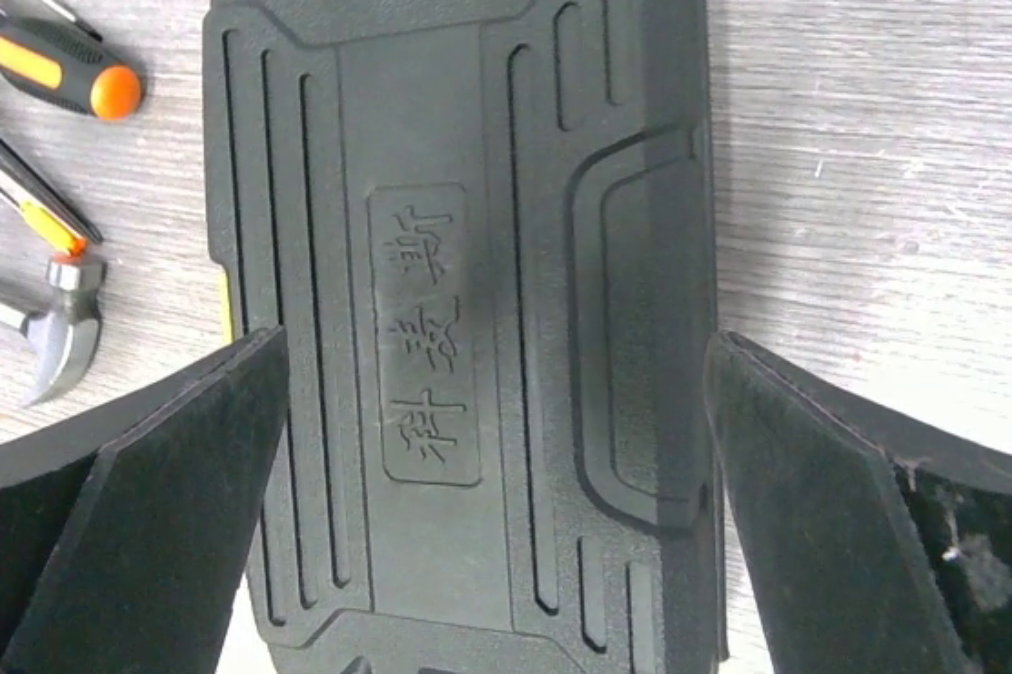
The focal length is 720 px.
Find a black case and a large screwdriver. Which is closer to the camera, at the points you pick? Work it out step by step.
Black case: at (459, 173), depth: about 18.1 cm
Large screwdriver: at (46, 59), depth: about 27.5 cm
Compare the depths: 18.1 < 27.5
Closer: black case
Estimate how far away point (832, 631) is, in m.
0.092
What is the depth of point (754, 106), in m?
0.218
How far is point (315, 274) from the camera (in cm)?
20.0
